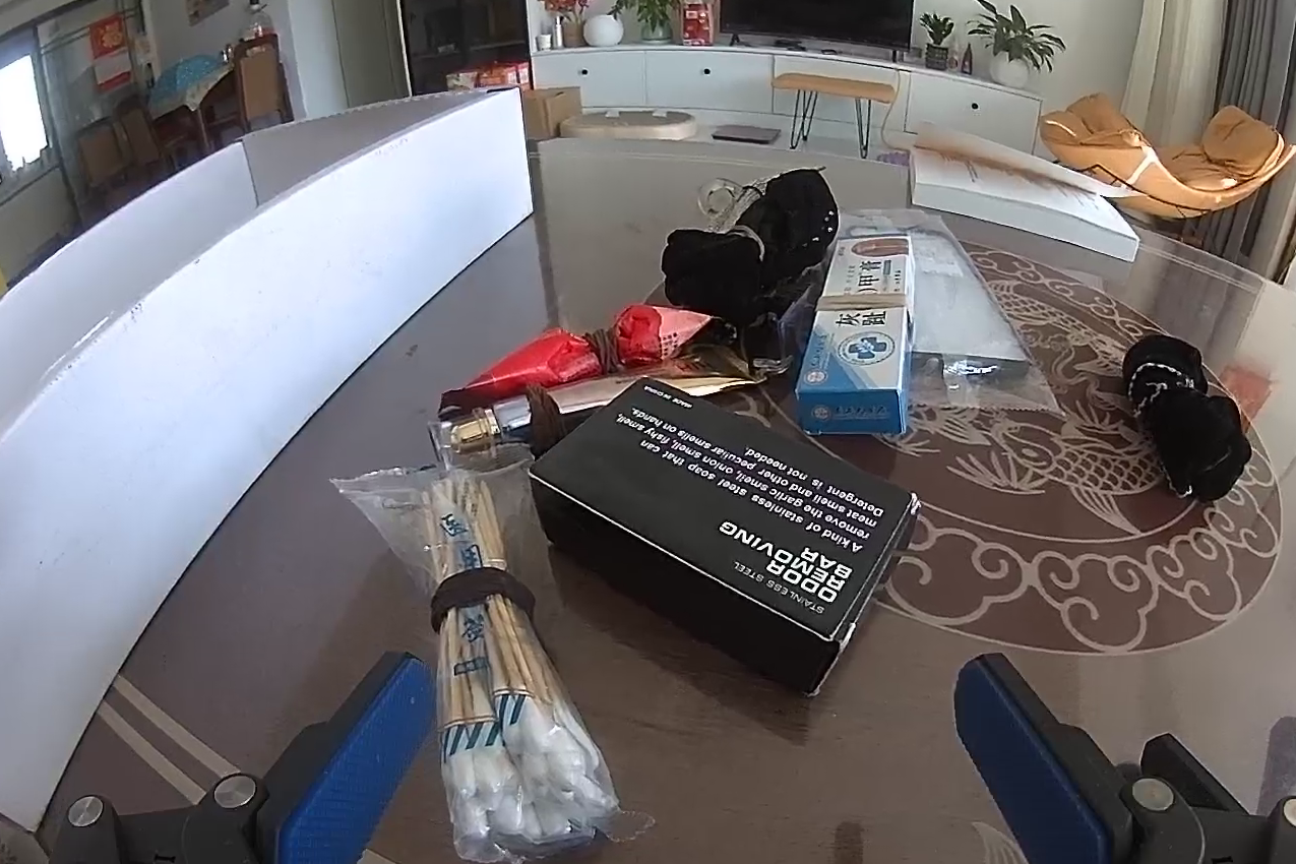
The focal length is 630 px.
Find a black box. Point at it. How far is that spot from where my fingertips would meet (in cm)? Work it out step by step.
Where the fingertips would meet: pixel (686, 642), depth ≈ 13.1 cm
Black box: pixel (746, 534), depth ≈ 16.4 cm
Forward = object depth − fingertip depth = 16.4 − 13.1 = 3.3 cm
Right of the fingertips ≈ 1.6 cm
Down from the fingertips ≈ -2.0 cm
Distance = √(forward² + right² + down²) = √(3.3² + 1.6² + (-2.0)²) = 4.2 cm
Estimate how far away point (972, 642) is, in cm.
17.4
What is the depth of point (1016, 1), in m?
1.873
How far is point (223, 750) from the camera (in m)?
0.146
